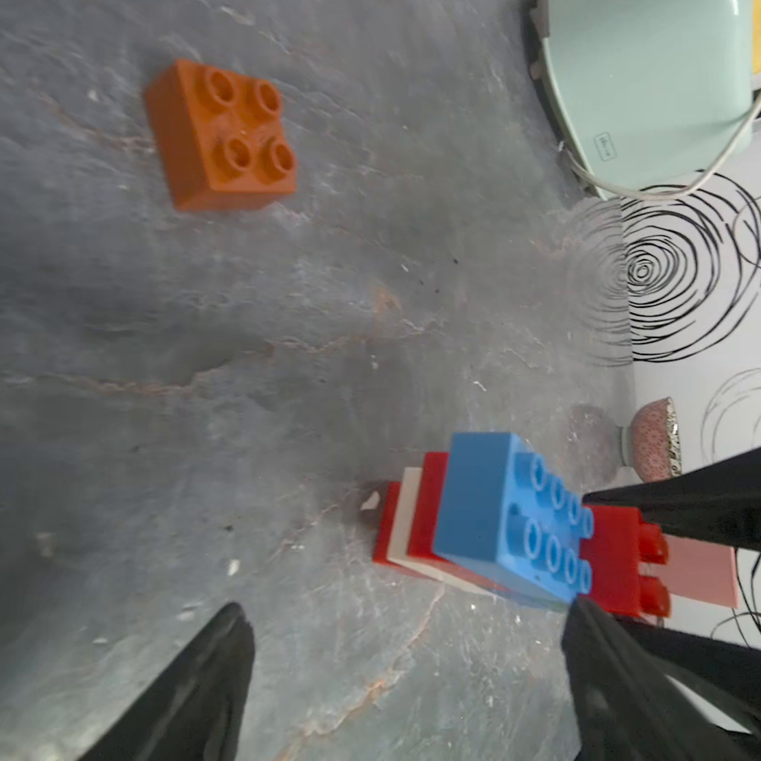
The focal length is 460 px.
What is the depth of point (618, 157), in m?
0.474
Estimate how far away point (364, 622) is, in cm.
17.8
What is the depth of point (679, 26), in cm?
36.6
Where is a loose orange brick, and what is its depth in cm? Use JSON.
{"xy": [220, 138], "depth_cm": 12.5}
